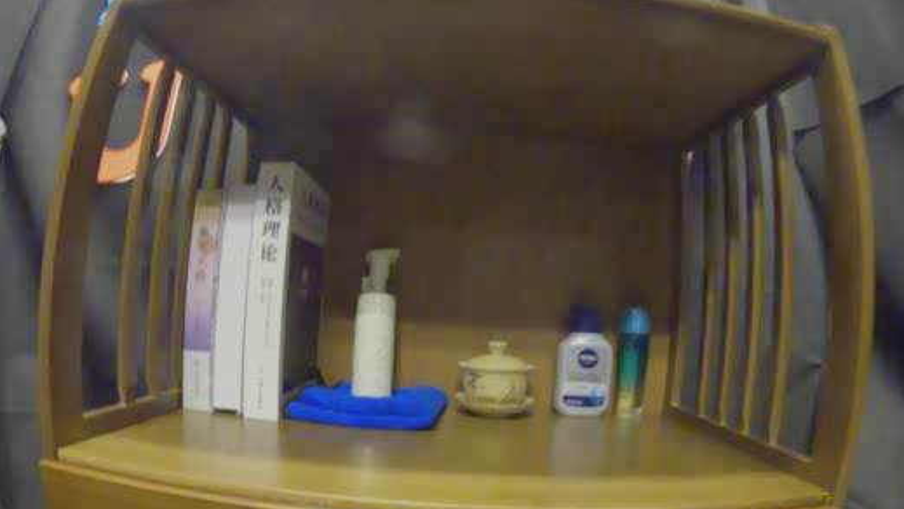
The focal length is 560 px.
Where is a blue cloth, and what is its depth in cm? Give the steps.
Pixel: (401, 410)
Edges: (288, 405), (443, 408)
Size in the image = sqrt((443 - 288)^2 + (408 - 405)^2) = 155 px
Actual size ≈ 14.9 cm
Distance = focal length * actual size / size in the image = 560 * 14.9 / 155 = 53.8 cm
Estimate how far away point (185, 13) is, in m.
0.341
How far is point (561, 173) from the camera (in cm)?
67.1
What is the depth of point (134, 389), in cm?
42.9
